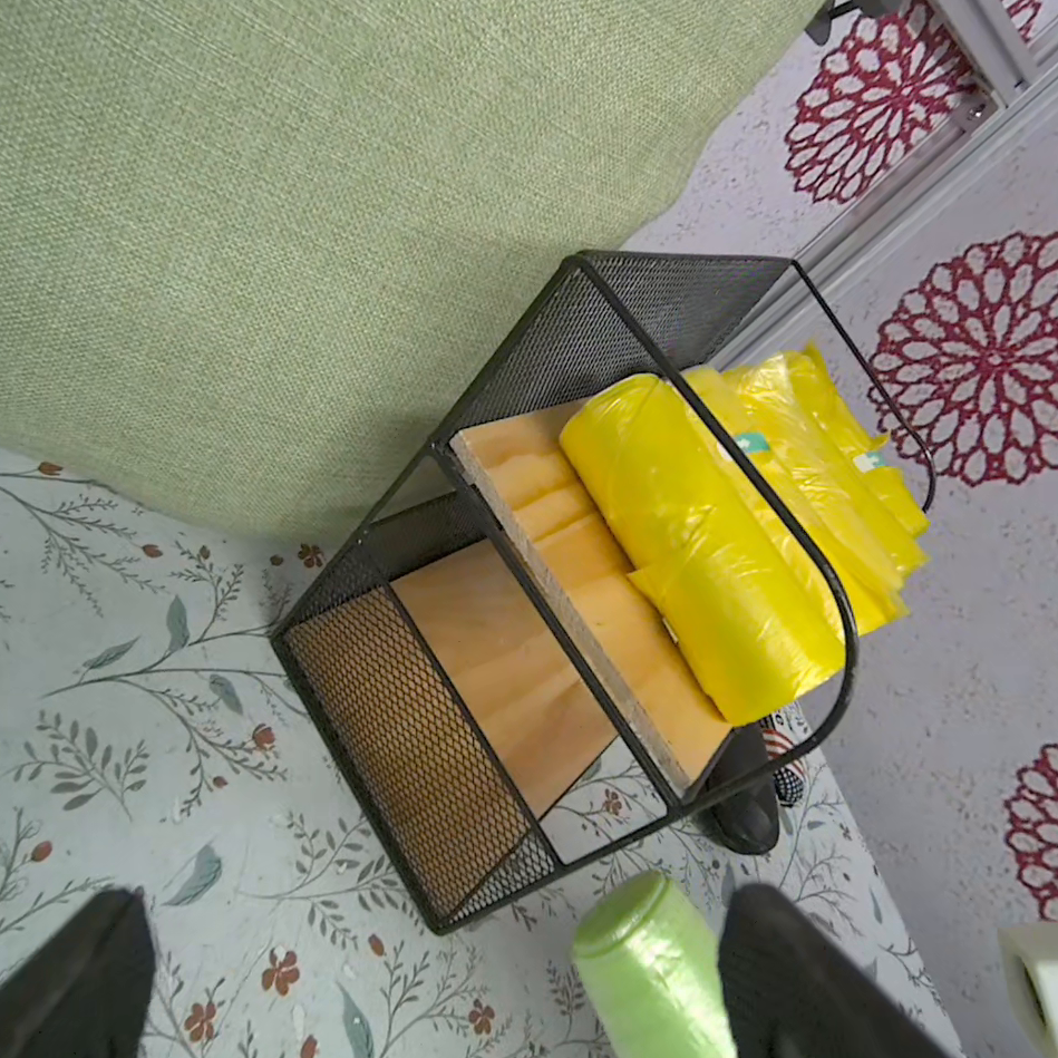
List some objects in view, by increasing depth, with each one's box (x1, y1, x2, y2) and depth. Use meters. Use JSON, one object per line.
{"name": "yellow plastic package", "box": [560, 375, 844, 726], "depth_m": 0.277}
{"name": "yellow plastic package", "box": [726, 352, 928, 588], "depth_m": 0.361}
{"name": "yellow plastic package", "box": [780, 344, 929, 538], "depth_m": 0.450}

